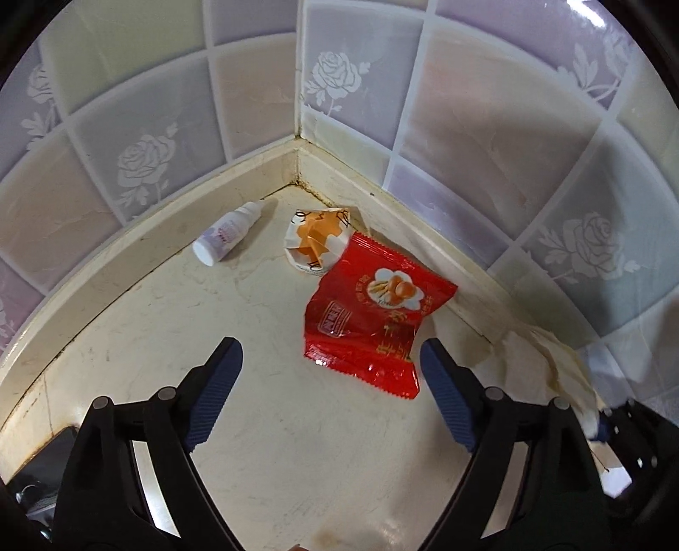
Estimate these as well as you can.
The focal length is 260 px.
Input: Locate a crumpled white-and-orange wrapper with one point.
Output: (316,242)
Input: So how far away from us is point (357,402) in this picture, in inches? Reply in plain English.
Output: It's about 6.0in away.
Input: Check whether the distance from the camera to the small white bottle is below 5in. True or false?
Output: False.
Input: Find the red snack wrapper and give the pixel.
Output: (369,322)
